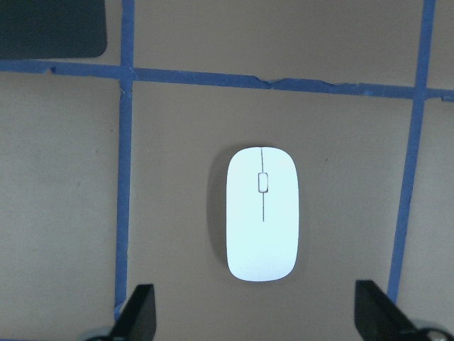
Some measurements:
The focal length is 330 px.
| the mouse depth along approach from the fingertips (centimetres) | 9.0 |
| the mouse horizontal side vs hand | right |
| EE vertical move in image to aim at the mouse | up |
